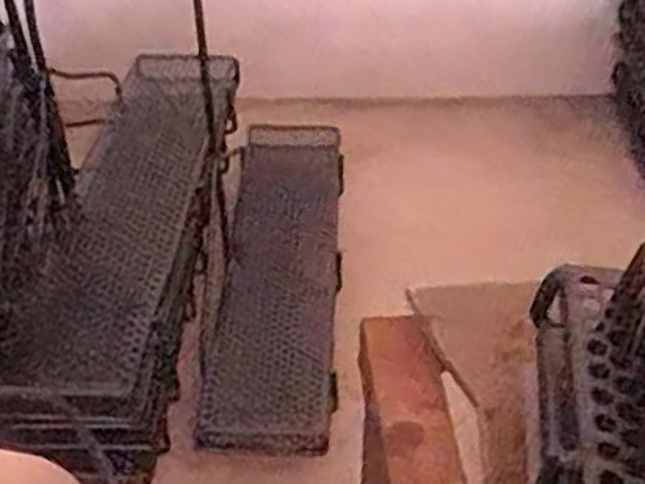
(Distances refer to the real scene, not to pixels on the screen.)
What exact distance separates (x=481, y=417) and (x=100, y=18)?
48.36 inches

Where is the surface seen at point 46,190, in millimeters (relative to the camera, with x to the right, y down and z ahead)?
(-323, -60, 1042)

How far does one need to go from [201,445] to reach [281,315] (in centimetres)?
21.2

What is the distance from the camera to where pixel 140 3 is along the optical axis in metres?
1.446

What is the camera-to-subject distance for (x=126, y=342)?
1.068 metres

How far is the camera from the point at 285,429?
3.371 feet

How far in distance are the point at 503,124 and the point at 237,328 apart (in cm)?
67.7

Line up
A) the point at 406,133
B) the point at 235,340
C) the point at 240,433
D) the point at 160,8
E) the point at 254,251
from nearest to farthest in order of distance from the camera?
the point at 240,433
the point at 235,340
the point at 254,251
the point at 160,8
the point at 406,133

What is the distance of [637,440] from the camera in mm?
306

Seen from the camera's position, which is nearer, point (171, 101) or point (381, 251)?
point (171, 101)

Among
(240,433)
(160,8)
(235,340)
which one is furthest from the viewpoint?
(160,8)

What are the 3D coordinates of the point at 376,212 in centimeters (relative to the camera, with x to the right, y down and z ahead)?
(9.5, -5.3, 156.8)

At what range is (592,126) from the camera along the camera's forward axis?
1542mm

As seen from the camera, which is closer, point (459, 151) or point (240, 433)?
point (240, 433)

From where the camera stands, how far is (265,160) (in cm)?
141.3

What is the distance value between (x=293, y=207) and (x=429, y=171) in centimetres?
31.2

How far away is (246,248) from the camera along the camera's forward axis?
4.192 ft

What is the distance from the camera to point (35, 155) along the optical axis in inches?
40.53

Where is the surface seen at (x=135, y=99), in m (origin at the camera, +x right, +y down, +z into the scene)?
(-0.263, -0.201, 1.254)

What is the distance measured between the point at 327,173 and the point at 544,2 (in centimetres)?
54.1

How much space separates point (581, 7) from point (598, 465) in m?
1.407

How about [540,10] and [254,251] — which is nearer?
[254,251]

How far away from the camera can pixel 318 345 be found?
3.801ft
